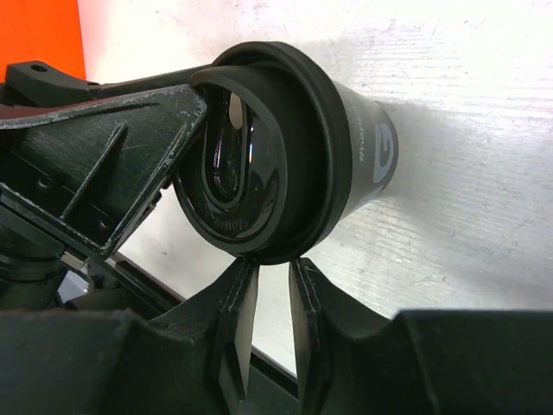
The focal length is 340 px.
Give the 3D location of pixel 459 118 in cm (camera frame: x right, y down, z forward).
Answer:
(9.4, -4.4, 17.2)

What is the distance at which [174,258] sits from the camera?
34.8 centimetres

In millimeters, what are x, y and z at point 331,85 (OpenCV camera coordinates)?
(20, -42, 119)

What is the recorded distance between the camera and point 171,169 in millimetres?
138

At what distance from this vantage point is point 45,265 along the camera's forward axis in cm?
18.8

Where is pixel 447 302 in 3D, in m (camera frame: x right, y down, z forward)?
(0.096, 0.053, 0.188)

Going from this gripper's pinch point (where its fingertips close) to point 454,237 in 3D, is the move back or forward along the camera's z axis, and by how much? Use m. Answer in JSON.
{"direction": "forward", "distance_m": 0.032}

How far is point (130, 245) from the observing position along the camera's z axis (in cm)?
39.9

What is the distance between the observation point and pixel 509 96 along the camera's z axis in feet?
0.517

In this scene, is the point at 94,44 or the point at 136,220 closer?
the point at 136,220

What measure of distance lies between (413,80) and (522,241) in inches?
3.85

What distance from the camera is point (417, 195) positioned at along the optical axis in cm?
19.0

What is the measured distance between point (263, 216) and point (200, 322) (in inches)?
2.07

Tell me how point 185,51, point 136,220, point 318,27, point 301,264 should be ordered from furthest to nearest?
point 185,51, point 318,27, point 136,220, point 301,264

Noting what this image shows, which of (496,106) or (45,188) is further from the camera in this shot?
(496,106)

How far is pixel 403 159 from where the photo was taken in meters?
0.191

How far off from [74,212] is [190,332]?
0.106 metres

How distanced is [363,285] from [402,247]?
0.038 meters

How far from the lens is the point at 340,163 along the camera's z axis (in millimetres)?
111

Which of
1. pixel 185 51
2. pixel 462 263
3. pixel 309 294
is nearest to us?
pixel 309 294

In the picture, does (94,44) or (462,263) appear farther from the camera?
(94,44)

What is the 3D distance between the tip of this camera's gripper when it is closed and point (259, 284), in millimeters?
136

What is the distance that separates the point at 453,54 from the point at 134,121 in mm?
155

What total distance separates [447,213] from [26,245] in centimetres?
22.1

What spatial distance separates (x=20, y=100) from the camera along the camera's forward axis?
0.568 ft

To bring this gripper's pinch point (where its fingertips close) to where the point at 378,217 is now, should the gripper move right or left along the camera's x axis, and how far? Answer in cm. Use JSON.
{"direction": "right", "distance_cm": 6.6}

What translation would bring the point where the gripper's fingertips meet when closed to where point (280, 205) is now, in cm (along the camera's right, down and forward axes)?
(0.5, -1.9, -3.7)
